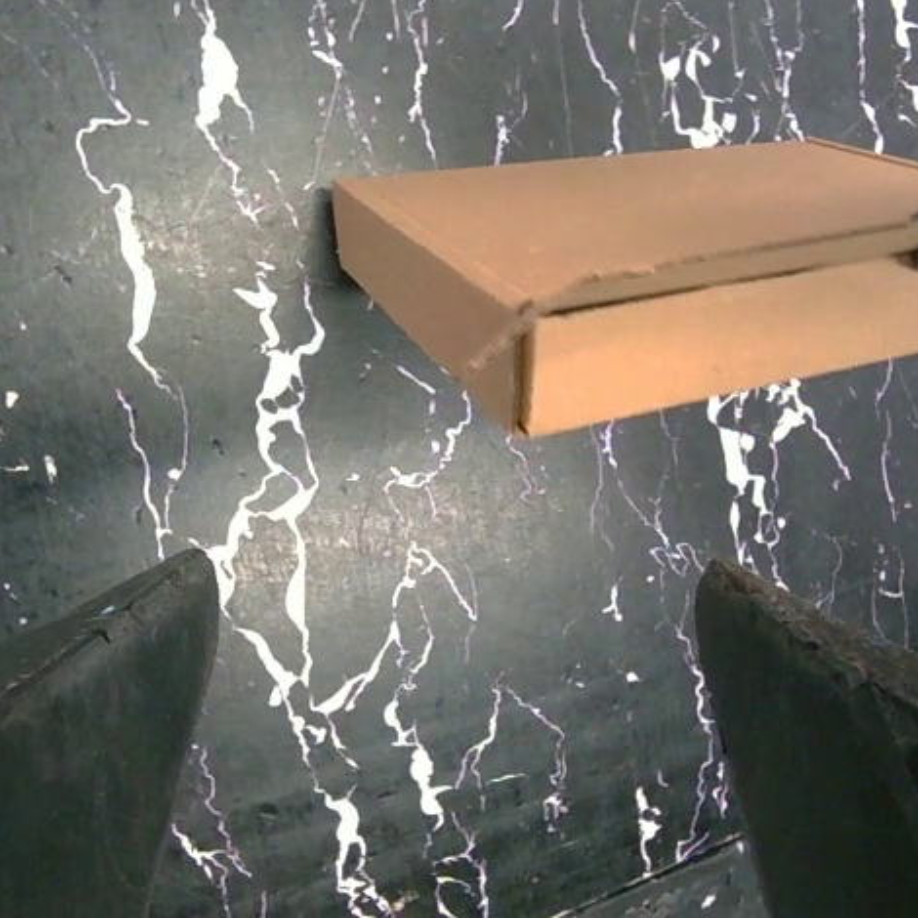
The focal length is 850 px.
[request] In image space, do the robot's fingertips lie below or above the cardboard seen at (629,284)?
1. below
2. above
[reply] 1
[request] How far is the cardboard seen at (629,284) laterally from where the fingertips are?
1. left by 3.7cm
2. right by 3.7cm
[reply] 2
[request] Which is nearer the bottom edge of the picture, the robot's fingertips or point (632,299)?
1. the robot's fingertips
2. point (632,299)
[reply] 1
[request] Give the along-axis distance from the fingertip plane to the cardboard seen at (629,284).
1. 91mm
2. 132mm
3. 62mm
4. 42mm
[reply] 3
